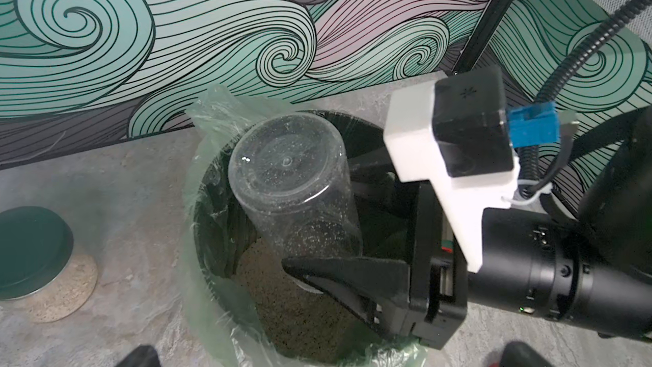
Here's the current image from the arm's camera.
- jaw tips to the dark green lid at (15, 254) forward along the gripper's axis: 19.0 cm
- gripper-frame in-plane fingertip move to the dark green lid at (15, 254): left by 29.8 cm, then down by 13.3 cm
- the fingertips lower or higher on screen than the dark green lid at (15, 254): lower
